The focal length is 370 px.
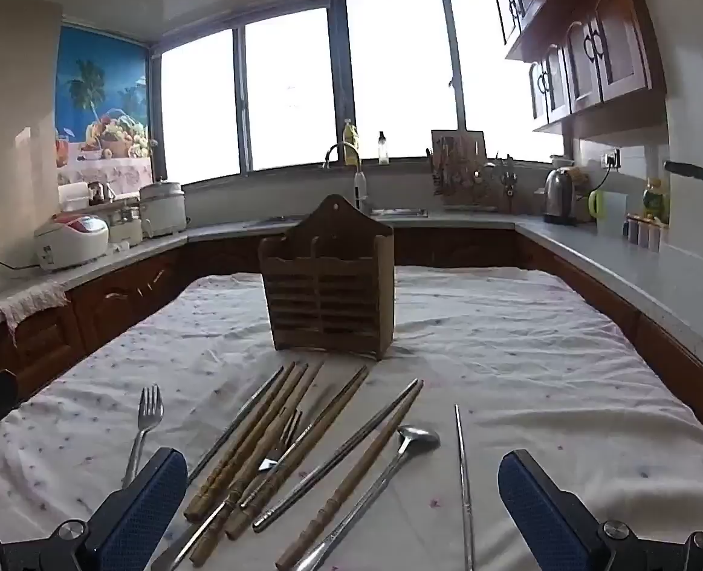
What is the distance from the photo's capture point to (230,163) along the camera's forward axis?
225.8 cm

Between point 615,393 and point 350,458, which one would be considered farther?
point 615,393

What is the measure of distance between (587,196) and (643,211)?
0.487 m

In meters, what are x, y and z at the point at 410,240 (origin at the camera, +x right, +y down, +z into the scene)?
(0.232, -0.179, 1.455)

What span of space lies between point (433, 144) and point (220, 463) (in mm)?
1738

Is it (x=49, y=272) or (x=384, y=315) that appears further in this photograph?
(x=49, y=272)

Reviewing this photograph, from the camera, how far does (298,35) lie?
1.970m

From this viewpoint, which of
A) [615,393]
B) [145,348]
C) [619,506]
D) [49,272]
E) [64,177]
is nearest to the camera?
[619,506]

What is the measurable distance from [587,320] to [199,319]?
0.621 metres

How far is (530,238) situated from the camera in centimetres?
113.3

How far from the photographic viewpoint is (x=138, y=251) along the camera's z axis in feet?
4.474

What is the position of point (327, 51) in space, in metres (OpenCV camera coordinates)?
(-0.131, -1.463, 1.975)

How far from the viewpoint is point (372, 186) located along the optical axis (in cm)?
198.4

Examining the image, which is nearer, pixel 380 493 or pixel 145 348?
pixel 380 493

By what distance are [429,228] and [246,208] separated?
1.224m

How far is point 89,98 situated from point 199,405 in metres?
2.253

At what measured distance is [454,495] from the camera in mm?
212

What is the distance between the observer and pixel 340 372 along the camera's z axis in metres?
0.394

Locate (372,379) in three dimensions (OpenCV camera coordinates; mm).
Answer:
(22, 96, 376)

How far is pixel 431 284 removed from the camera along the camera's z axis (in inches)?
26.99

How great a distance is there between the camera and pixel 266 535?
0.187m

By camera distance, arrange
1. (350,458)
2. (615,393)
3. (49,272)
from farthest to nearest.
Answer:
(49,272) > (615,393) > (350,458)

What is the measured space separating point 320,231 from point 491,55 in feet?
6.799
